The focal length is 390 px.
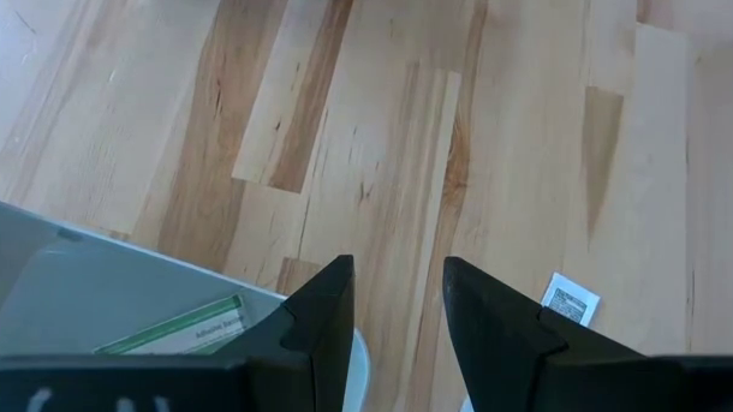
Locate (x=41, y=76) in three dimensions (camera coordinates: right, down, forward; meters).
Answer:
(-0.201, -0.080, 0.241)

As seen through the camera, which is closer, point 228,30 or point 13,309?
point 13,309

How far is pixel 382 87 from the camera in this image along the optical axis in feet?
0.873

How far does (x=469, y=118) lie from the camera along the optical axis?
0.879ft

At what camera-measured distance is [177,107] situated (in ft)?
0.808

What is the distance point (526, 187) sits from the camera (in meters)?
0.260

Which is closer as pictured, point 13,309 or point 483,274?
point 483,274

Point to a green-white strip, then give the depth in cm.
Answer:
(174, 333), 21.1 cm

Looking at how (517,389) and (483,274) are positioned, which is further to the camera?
(483,274)

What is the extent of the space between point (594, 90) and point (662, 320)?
0.166 metres

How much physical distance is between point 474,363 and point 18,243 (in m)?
0.250

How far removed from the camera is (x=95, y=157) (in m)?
0.233

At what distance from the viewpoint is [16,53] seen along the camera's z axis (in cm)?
24.2

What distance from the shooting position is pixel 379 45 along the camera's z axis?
0.274 metres

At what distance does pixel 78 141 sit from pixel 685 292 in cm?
40.0

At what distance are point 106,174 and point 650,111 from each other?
0.375 m

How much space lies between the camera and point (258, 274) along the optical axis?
0.748 feet

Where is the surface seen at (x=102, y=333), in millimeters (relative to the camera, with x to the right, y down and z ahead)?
(-142, 69, 209)
